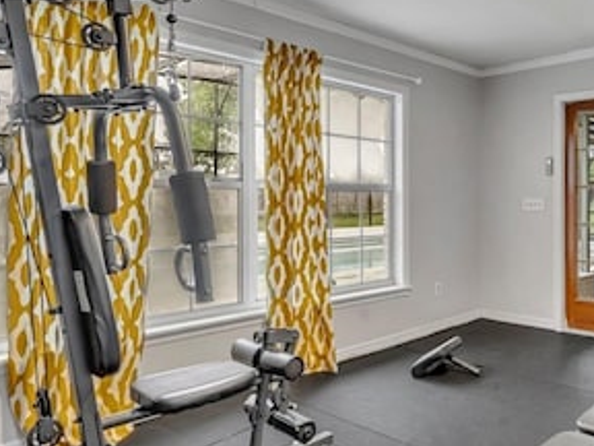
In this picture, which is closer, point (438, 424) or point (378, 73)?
point (438, 424)

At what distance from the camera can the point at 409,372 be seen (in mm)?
3791

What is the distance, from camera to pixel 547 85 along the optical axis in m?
4.67

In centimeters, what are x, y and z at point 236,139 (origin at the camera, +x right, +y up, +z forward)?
(-36, 56, 384)

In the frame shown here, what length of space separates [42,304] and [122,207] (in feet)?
1.90

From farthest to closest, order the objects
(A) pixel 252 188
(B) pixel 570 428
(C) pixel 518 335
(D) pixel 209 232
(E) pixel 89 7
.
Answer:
(C) pixel 518 335 → (A) pixel 252 188 → (E) pixel 89 7 → (B) pixel 570 428 → (D) pixel 209 232

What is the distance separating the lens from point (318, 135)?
389 centimetres

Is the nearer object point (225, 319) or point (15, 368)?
point (15, 368)

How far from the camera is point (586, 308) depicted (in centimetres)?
449

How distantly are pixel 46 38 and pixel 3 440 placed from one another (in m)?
1.89

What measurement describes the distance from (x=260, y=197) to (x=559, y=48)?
2844 mm

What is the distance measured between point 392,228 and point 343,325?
0.98 meters

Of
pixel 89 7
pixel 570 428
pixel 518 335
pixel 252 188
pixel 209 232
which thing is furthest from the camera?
pixel 518 335

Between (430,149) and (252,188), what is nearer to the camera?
(252,188)

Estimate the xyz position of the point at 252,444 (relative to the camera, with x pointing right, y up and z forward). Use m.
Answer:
(-0.16, -0.95, 2.51)

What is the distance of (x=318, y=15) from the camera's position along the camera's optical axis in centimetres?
400

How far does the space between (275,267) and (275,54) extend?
1390 millimetres

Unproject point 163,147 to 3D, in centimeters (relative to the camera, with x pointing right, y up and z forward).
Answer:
(-68, 42, 328)

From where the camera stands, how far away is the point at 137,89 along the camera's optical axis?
1998mm

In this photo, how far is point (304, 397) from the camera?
11.4 ft

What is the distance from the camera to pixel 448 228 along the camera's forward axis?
16.4ft

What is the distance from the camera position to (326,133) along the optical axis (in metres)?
4.33

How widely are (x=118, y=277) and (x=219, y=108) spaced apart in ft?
4.17
